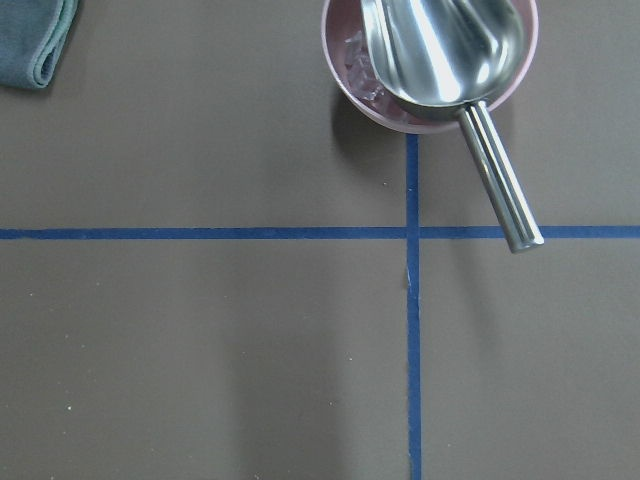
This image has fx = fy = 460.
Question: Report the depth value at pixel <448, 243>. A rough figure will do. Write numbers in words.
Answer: three hundred seventy-seven millimetres

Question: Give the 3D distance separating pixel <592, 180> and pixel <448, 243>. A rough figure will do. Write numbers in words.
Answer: one hundred twenty-four millimetres

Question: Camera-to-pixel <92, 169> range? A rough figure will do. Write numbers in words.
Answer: four hundred fourteen millimetres

